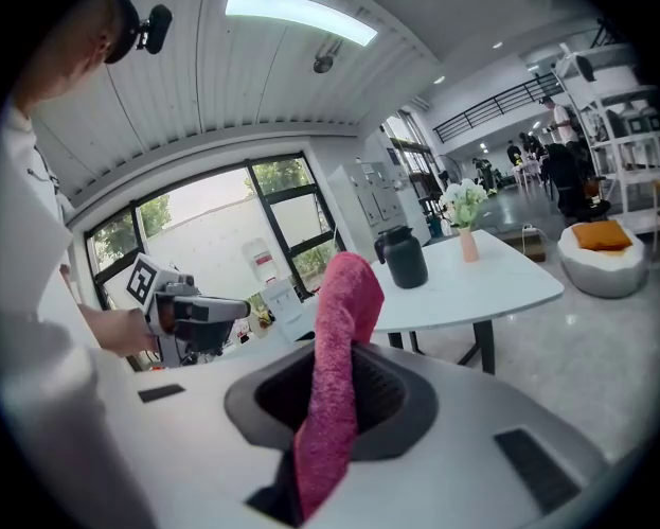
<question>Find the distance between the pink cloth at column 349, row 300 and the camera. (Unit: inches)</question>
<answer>Somewhere near 4.0 in.</answer>
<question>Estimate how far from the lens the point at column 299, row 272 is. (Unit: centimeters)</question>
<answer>Close to 229.4 cm.</answer>
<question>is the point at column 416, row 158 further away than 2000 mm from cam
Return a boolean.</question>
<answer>True</answer>
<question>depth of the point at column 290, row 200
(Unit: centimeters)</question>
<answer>Around 231.3 cm.</answer>
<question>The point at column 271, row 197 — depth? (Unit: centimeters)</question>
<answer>About 212.6 cm from the camera.</answer>
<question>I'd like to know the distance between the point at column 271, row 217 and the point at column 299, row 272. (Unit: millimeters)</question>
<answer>872 mm or so.</answer>
